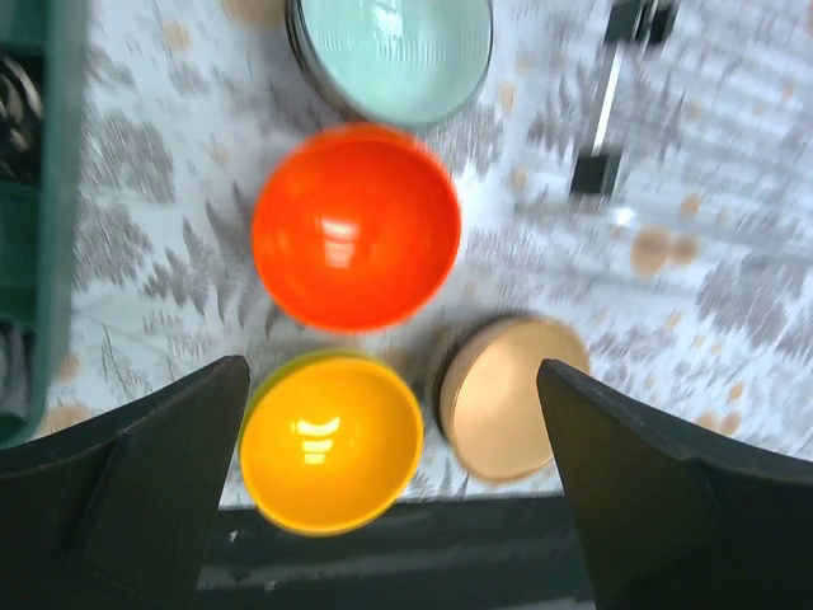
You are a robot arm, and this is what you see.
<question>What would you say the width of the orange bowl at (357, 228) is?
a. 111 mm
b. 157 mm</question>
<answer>a.</answer>
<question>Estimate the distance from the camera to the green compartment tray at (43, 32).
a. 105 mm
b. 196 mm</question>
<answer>b.</answer>
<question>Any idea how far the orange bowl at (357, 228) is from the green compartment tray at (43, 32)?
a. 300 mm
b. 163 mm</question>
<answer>b.</answer>
